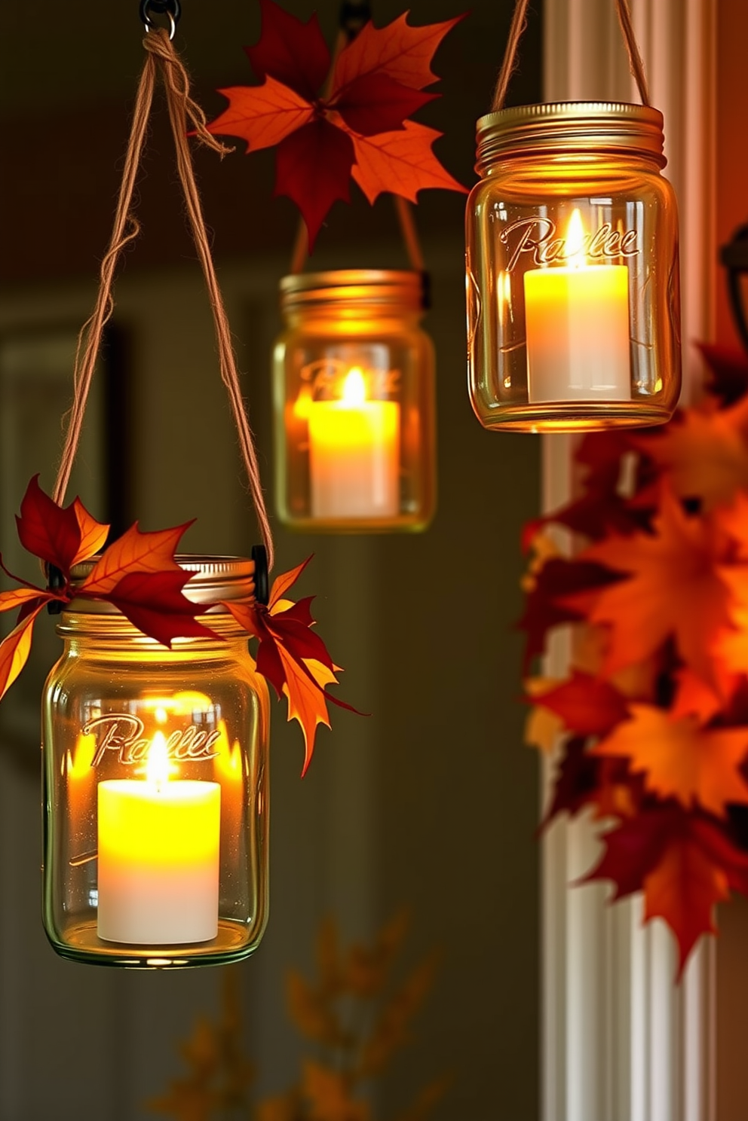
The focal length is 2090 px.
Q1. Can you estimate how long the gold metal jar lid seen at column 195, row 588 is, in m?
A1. 0.061 m

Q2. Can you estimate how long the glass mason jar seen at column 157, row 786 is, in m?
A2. 0.142 m

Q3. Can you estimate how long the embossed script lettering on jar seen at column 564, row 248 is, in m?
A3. 0.051 m

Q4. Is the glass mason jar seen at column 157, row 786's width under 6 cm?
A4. nope

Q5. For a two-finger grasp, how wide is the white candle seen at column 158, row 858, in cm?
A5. 4.0 cm

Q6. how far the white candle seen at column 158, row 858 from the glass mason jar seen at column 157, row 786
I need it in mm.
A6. 25 mm

